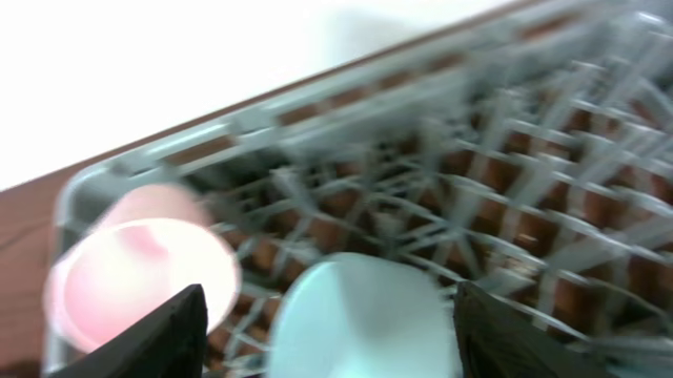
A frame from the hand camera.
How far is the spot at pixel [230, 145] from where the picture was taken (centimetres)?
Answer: 26.7 centimetres
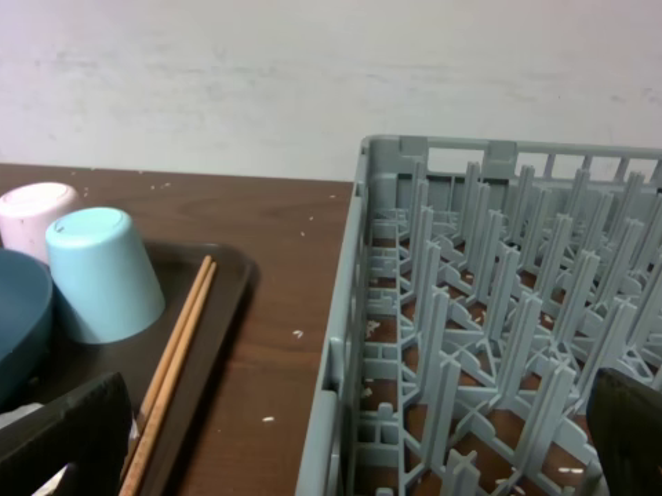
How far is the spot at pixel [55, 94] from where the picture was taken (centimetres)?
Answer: 60.6 centimetres
